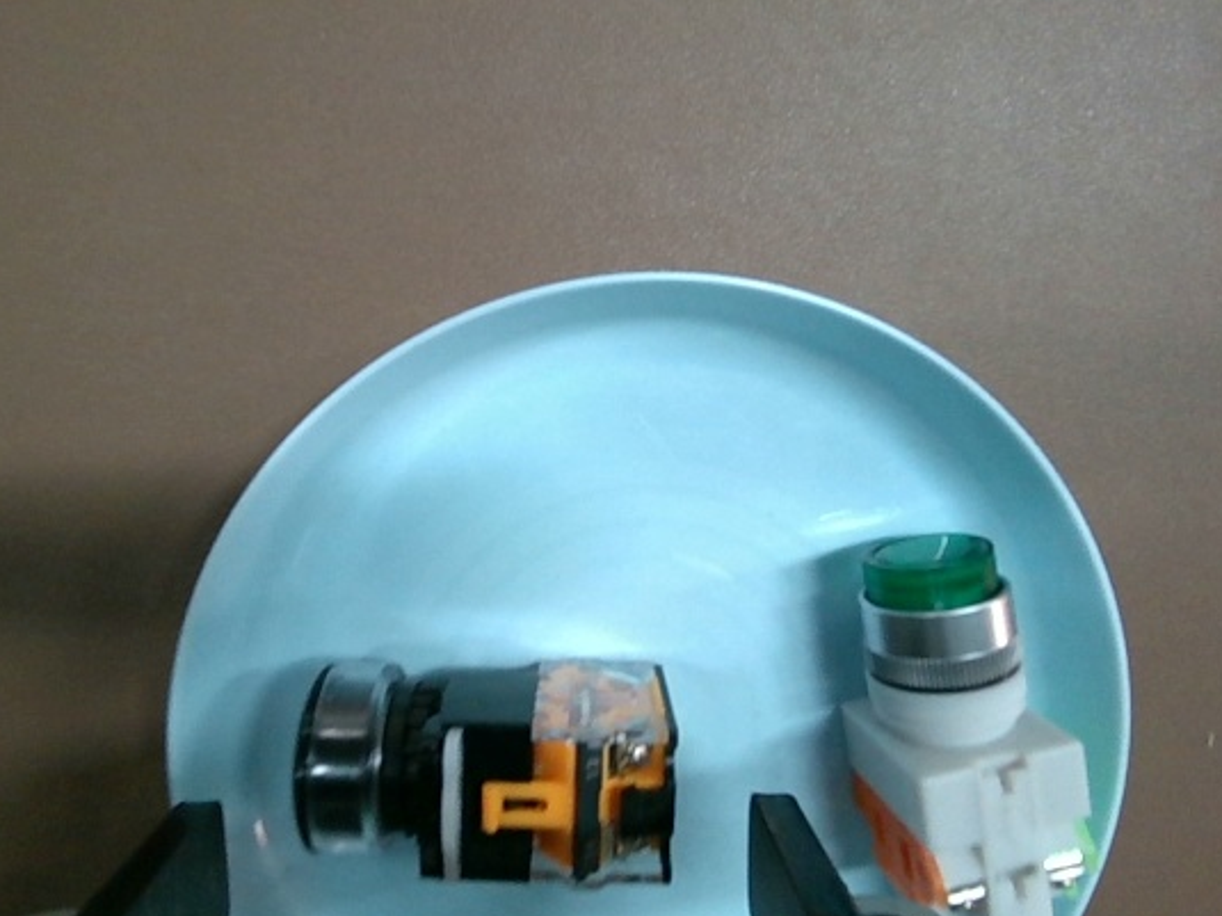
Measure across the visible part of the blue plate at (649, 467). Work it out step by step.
Physical size: about 17.9 cm
Edges: (181, 647), (1122, 647)
Size in the image = 1122 - 181 = 941 px
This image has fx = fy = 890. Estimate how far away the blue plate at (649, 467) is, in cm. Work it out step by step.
Distance from the camera = focal length * physical size / size in the image = 890 * 17.9 / 941 = 16.9 cm
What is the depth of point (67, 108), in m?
0.17
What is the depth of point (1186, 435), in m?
0.18
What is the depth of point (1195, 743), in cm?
19.2
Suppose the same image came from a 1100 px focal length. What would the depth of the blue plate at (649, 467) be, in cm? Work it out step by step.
Distance from the camera = focal length * physical size / size in the image = 1100 * 17.9 / 941 = 20.9 cm
